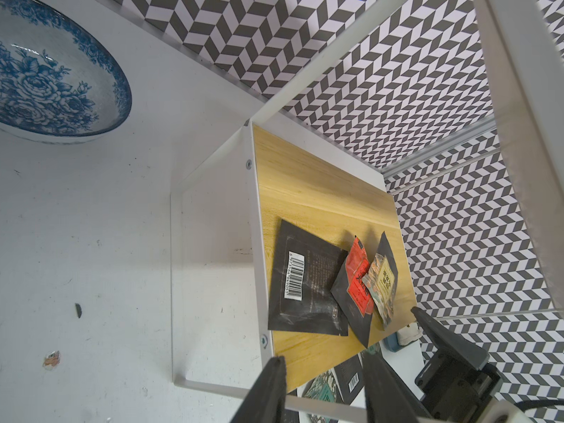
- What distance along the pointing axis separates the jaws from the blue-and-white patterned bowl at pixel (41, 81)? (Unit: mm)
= 186
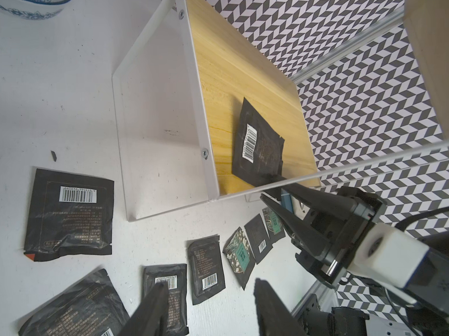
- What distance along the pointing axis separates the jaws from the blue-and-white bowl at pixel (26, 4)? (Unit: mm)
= 180
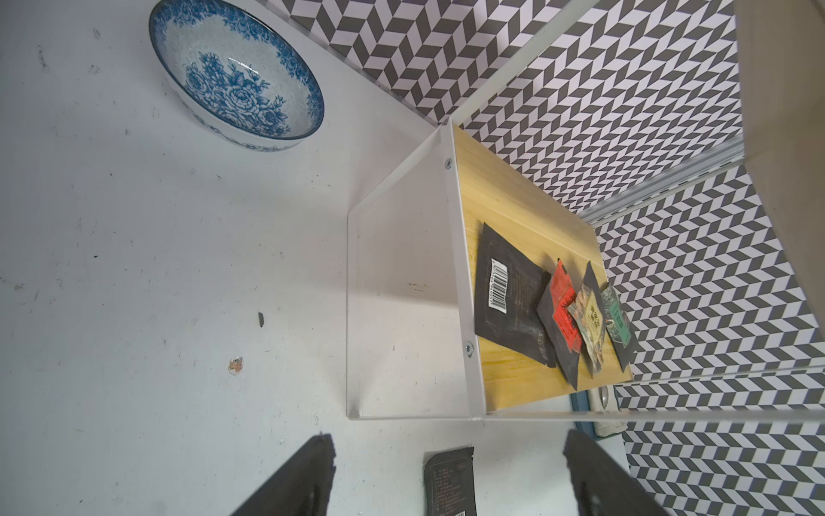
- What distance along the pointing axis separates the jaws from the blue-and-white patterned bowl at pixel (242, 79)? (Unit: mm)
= 251
